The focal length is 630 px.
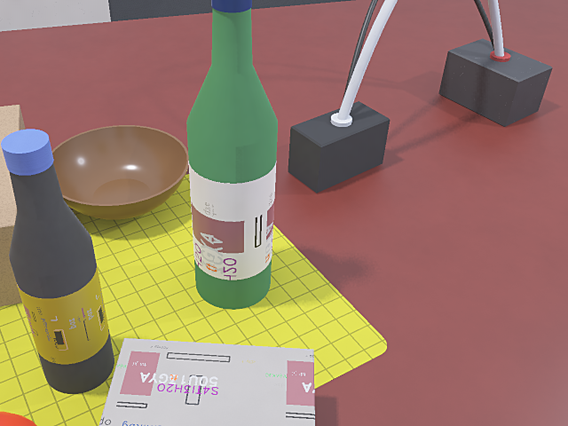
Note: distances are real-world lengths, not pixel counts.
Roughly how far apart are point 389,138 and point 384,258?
25.1 cm

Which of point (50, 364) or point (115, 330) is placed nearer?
point (50, 364)

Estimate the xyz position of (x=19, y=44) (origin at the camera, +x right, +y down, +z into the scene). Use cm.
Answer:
(-45.6, -29.1, 106.4)

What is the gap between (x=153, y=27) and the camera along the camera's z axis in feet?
3.761

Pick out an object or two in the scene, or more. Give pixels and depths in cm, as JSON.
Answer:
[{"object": "bowl", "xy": [120, 170], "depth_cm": 76.7}, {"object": "bottle", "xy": [56, 271], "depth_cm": 43.7}]

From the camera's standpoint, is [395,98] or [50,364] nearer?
[50,364]

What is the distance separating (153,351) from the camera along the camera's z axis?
484 mm

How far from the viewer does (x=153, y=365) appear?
47.4 centimetres

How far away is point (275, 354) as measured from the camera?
48.9cm

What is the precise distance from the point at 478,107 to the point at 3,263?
68.2cm

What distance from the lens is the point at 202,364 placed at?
477mm

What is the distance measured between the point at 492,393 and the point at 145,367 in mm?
295

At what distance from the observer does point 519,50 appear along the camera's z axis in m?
1.125

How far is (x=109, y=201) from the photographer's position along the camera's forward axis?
2.376ft

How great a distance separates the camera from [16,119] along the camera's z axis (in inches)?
26.87

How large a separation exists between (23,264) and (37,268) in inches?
0.44

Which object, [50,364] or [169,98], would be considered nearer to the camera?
[50,364]

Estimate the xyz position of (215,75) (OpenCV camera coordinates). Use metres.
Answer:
(-0.053, -0.106, 0.481)
